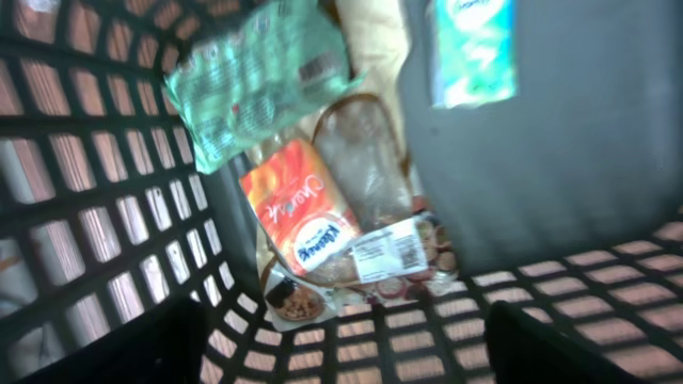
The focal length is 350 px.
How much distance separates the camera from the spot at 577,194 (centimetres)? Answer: About 27.0 centimetres
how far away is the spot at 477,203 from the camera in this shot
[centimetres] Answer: About 27.3 centimetres
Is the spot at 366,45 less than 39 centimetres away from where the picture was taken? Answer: Yep
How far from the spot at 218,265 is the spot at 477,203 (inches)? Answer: About 8.0 inches
